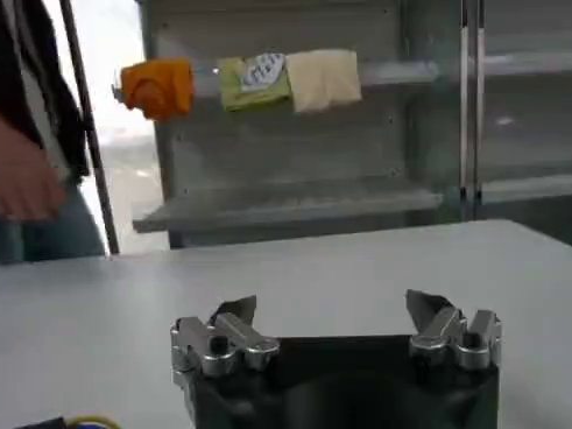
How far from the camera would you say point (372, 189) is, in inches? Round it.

About 49 inches

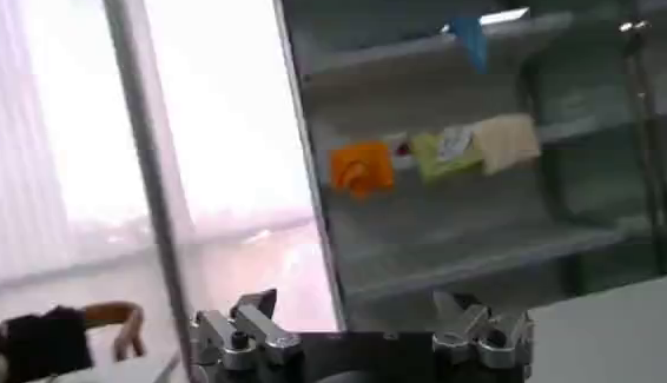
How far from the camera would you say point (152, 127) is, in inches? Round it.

About 67 inches

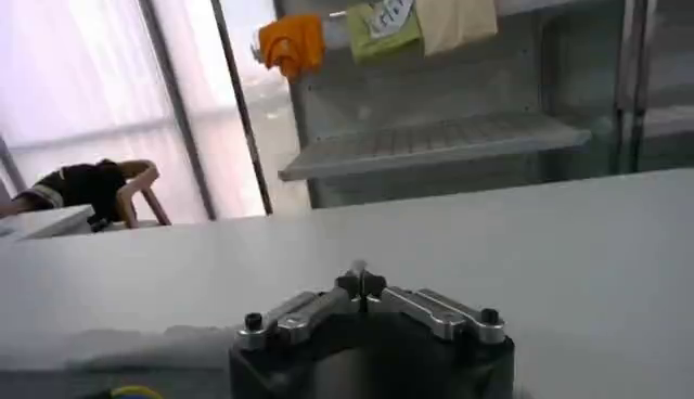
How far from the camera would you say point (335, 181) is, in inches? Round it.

About 58 inches

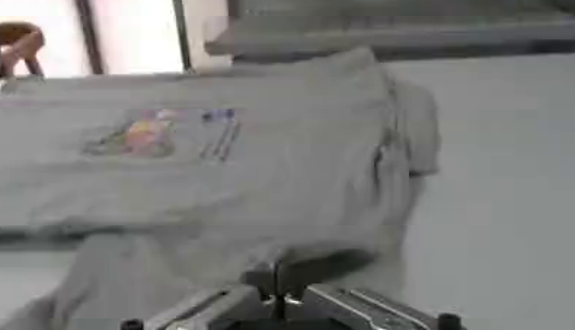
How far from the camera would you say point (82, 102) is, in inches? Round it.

About 24 inches

